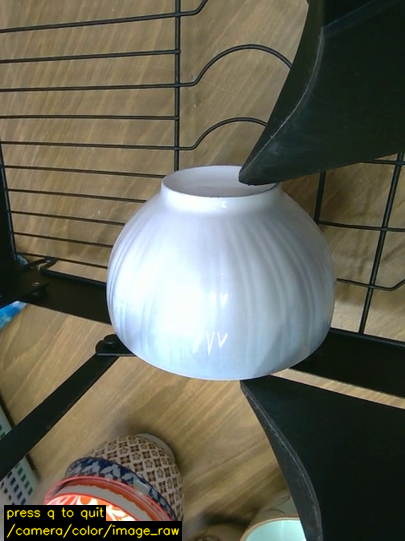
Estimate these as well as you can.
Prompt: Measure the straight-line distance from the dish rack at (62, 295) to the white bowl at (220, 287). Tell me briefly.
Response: About 152 millimeters apart.

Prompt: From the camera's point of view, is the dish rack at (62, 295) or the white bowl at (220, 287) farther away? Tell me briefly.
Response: The dish rack, I'd say.

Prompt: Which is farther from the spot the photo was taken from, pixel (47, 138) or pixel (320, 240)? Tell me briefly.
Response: Pixel (47, 138), by depth.

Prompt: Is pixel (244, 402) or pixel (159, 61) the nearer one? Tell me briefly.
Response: The nearer one is pixel (159, 61).

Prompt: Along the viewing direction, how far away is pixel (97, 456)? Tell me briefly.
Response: I'd say 274 millimeters.

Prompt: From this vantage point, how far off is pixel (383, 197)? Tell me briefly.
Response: The depth is 199 millimeters.

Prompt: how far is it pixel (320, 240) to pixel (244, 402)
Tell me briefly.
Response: Close to 189 millimeters.

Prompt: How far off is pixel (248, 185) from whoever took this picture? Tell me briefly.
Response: Depth: 141 millimeters.

